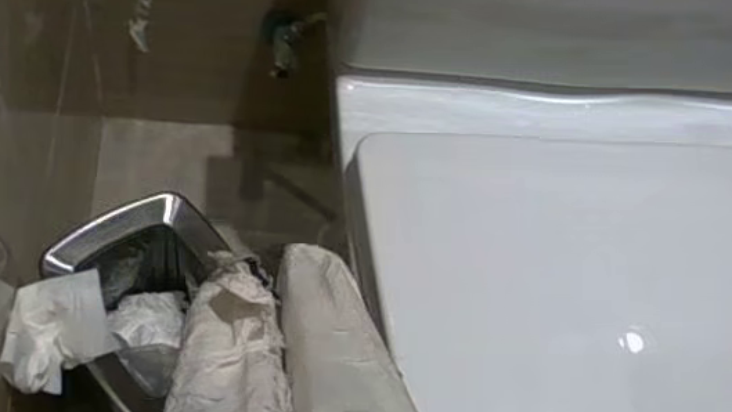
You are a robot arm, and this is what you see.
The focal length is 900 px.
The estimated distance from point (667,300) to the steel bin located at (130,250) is 50 cm.
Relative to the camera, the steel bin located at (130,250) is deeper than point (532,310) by 20 cm.
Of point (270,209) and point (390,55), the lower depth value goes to point (390,55).
